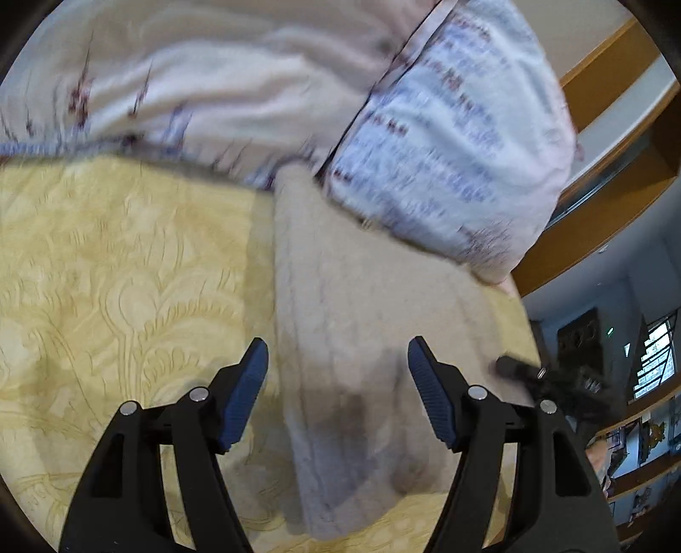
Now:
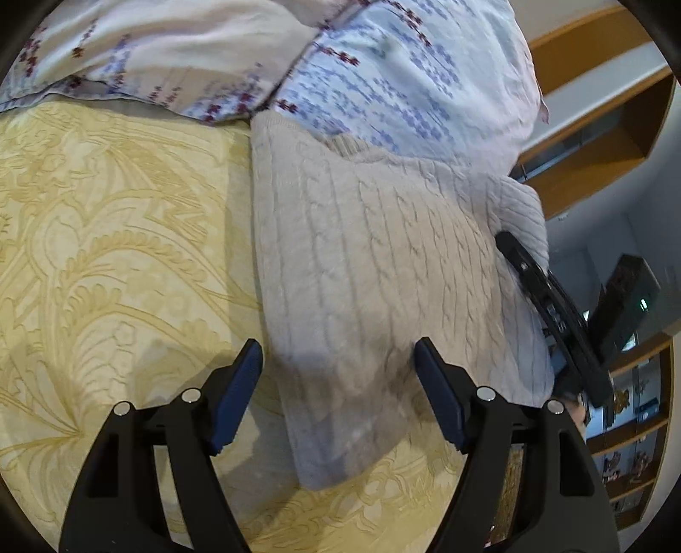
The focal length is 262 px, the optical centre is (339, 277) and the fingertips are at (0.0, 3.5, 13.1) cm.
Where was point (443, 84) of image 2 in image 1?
[485, 147]
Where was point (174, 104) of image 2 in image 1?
[234, 173]
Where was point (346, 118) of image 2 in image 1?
[398, 187]
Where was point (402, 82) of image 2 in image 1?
[447, 149]
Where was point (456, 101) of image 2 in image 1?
[497, 162]
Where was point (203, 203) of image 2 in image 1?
[269, 274]
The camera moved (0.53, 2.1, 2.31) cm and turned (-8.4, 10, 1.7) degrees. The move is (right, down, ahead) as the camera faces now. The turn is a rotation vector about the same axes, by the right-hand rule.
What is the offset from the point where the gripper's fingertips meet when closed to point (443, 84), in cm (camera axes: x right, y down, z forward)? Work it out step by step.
Match in image 1: (485, 147)
Lens distortion: too large to triangulate
Depth ~ 19.2 cm
Right of the camera ~ 10.3 cm
Down from the camera ~ -19.1 cm
From the fingertips = (right, down, depth) - fingertips = (10.3, -19.1, 19.2) - (0.0, 3.5, 13.1) = (10.3, -22.6, 6.1) cm
Is that point where the fingertips would close? no
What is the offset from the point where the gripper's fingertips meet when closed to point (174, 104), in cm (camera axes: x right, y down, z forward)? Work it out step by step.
Match in image 1: (234, 173)
Lens distortion: too large to triangulate
Depth ~ 13.4 cm
Right of the camera ~ -12.4 cm
Down from the camera ~ -13.0 cm
From the fingertips = (right, down, depth) - fingertips = (-12.4, -13.0, 13.4) - (0.0, 3.5, 13.1) = (-12.4, -16.5, 0.3) cm
Is that point where the fingertips would close? no
